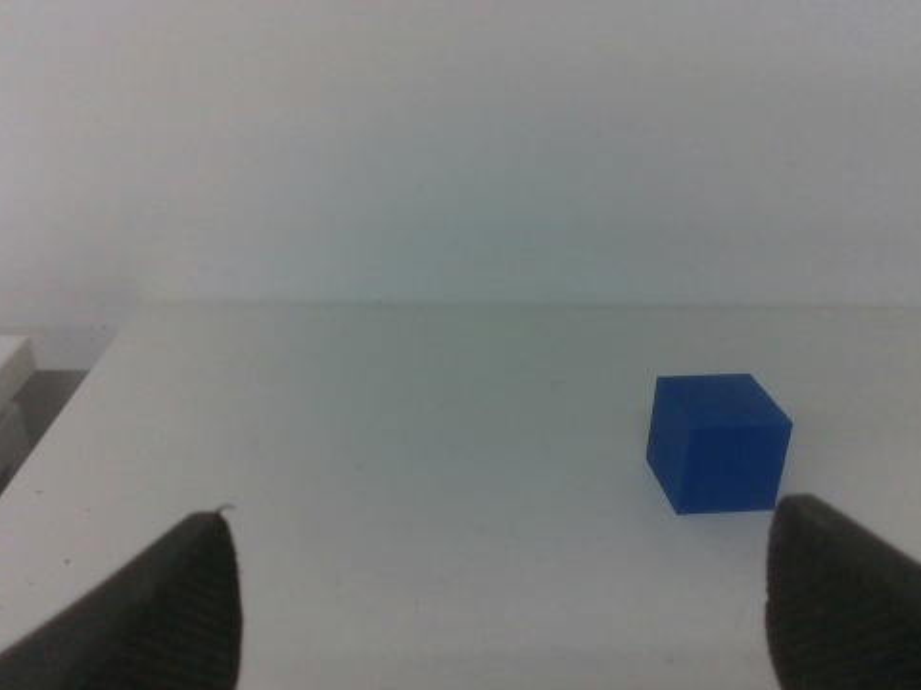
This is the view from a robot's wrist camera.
Q1. Tell me the width of the blue cube in the real world.
[1] 6 inches [2] 3 inches [3] 1 inch [4] 11 inches
A1. [2] 3 inches

